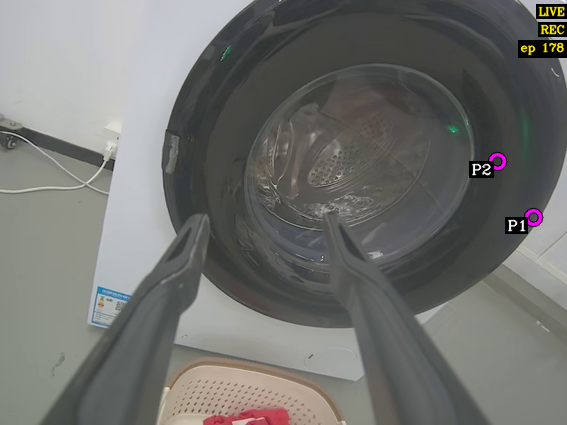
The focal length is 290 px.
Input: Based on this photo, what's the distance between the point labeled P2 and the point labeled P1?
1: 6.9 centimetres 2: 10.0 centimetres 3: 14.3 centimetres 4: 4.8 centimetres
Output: 2
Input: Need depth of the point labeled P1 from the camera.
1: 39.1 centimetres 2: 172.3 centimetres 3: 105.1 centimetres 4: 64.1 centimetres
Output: 1
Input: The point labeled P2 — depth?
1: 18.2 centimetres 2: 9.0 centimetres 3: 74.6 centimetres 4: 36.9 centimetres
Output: 4
